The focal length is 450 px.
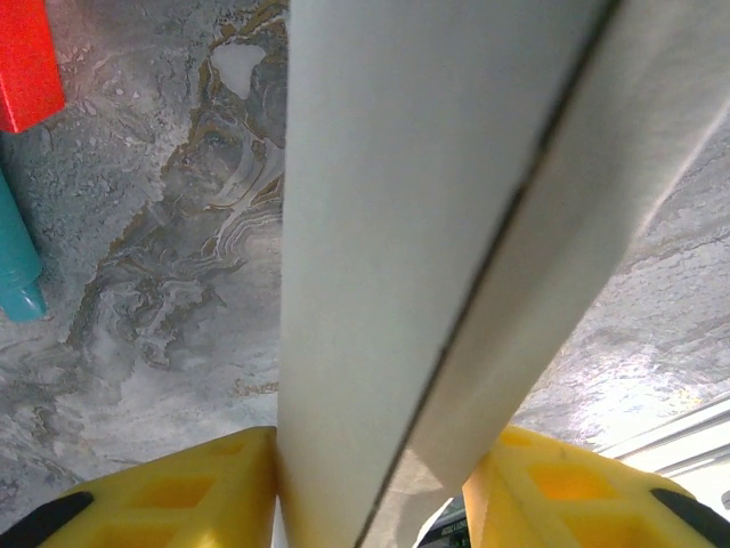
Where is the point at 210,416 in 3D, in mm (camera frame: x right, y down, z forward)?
(-121, 110, 343)

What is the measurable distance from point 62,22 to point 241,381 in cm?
22.1

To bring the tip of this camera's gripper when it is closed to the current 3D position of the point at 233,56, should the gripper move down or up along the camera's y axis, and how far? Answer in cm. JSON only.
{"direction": "up", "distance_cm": 11.6}

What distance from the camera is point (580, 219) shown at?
0.154ft

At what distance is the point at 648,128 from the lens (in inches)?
1.65

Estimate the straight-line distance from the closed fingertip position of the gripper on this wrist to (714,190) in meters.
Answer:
0.17

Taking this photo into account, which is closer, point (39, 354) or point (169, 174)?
point (169, 174)

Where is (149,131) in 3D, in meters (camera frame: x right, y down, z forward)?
(-0.093, -0.061, 0.190)

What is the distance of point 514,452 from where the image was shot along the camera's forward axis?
0.245ft

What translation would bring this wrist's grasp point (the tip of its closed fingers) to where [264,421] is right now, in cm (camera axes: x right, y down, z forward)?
(-7.8, 7.6, 24.2)

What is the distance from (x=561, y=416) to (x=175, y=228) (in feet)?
0.82

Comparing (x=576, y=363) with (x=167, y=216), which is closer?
(x=167, y=216)

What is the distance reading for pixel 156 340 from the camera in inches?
11.41

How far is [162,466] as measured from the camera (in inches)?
2.85

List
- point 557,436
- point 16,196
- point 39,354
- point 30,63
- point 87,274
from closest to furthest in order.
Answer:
point 30,63 → point 16,196 → point 87,274 → point 557,436 → point 39,354

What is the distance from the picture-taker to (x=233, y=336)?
27.3 centimetres

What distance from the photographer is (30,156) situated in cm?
20.9

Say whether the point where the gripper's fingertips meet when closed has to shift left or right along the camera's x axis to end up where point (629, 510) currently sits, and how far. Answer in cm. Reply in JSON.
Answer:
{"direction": "right", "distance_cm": 3.4}

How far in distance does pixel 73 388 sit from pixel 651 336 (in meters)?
0.40

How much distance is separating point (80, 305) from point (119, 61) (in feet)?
0.56

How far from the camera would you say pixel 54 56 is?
17.4 cm

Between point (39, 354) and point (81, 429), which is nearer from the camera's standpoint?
point (39, 354)

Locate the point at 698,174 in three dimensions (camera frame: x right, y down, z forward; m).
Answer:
(0.124, -0.038, 0.165)

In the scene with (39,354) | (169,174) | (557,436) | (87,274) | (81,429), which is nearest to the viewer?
(169,174)

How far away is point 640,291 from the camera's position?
204 mm

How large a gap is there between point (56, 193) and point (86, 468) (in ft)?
1.20
